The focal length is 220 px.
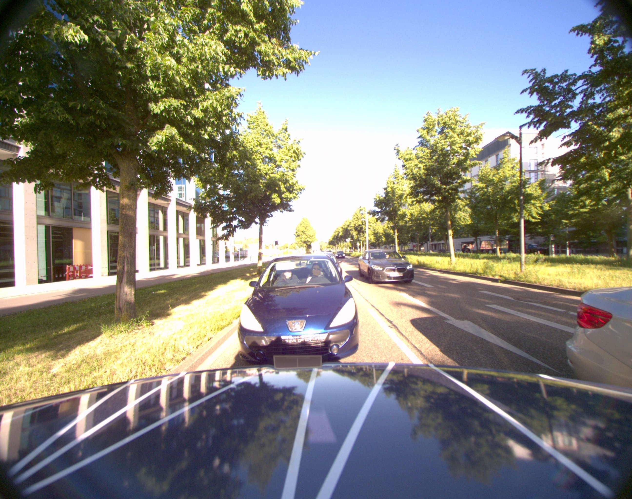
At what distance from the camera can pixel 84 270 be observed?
604 inches

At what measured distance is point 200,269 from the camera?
2203 centimetres

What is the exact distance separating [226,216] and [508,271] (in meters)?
15.1

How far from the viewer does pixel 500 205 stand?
77.2ft

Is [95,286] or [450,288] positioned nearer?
[450,288]

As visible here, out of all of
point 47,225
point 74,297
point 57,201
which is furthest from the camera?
point 57,201

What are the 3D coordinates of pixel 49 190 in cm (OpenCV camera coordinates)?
(-640, -147, 530)

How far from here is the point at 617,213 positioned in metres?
21.7

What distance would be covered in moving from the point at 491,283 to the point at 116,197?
1253cm

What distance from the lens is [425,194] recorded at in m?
15.2

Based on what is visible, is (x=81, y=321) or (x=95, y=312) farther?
(x=95, y=312)

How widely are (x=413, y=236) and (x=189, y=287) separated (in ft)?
238

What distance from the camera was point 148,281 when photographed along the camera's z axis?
13501 millimetres

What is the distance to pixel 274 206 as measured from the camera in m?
13.5

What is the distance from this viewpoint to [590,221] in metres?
24.8

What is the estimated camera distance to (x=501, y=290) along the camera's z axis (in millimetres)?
8156

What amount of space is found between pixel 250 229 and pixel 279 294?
43.8 feet

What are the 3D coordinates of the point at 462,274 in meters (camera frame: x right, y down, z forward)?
(7.55, 1.19, 11.56)

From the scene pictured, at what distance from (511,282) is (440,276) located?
3.63 meters

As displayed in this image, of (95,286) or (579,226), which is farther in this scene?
(579,226)

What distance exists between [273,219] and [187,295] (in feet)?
26.7

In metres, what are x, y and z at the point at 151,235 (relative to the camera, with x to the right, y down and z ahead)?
(-16.37, -1.60, 21.90)

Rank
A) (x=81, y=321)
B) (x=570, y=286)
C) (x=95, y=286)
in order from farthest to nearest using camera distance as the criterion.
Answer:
(x=95, y=286) → (x=570, y=286) → (x=81, y=321)
